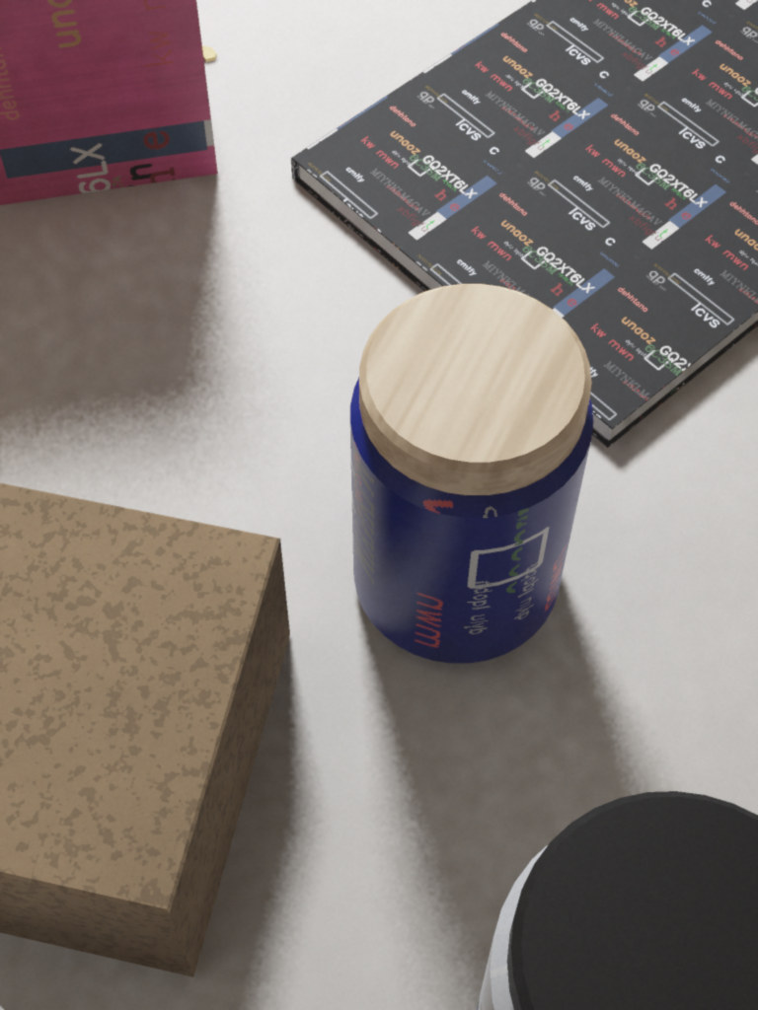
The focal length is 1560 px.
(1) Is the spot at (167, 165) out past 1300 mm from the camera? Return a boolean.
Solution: false
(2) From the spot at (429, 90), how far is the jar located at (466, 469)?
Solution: about 261 mm
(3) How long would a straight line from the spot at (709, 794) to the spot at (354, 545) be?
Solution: about 131 mm
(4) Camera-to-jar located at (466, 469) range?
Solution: about 399 mm
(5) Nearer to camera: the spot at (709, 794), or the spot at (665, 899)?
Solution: the spot at (665, 899)
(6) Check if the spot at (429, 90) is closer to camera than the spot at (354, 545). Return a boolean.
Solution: false
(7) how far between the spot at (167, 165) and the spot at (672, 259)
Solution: about 193 mm
